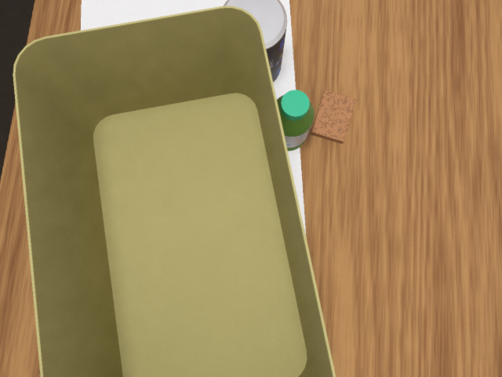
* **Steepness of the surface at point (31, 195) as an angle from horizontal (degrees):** 90 degrees
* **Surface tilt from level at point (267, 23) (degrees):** 0 degrees
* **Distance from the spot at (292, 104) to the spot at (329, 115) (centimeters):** 11 centimeters
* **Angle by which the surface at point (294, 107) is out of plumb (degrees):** 90 degrees
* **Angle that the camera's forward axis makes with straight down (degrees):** 11 degrees
